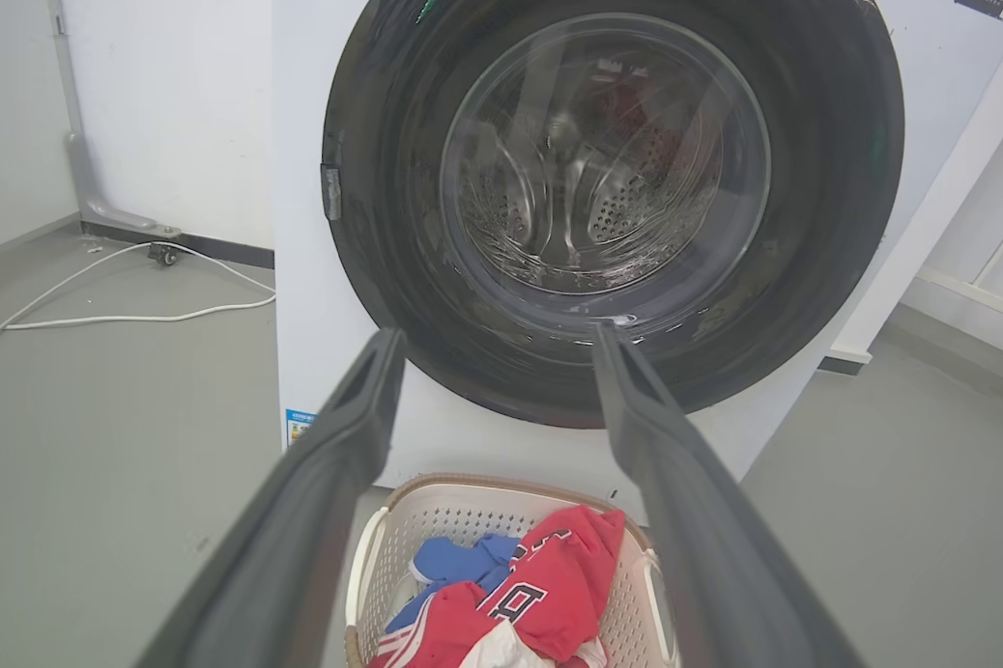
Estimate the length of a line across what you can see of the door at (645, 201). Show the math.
Real size ≈ 48.9 cm
Opposite edges: (323, 201), (894, 201)
Apparent size = 894 - 323 = 571 px
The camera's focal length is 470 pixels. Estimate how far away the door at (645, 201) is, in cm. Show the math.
Depth = focal length · real size / apparent size = 470 · 48.9 / 571 = 40.3 cm
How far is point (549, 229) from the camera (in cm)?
51.0
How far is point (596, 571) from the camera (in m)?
0.51
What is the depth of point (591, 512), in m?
0.55
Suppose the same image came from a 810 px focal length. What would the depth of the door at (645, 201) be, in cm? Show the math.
Depth = focal length · real size / apparent size = 810 · 48.9 / 571 = 69.4 cm
